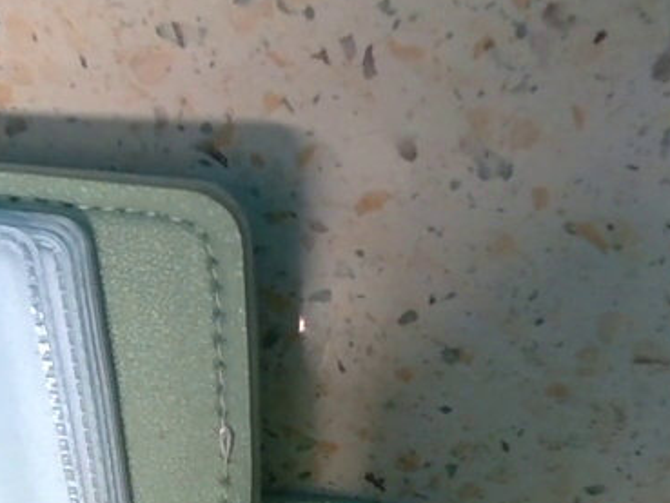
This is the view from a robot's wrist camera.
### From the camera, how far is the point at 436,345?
Around 79 mm.

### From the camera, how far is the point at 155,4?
Around 75 mm.

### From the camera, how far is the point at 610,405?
Around 76 mm.

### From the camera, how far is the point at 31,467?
Around 88 mm.

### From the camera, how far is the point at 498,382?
Around 79 mm.

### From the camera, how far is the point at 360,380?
Around 82 mm.

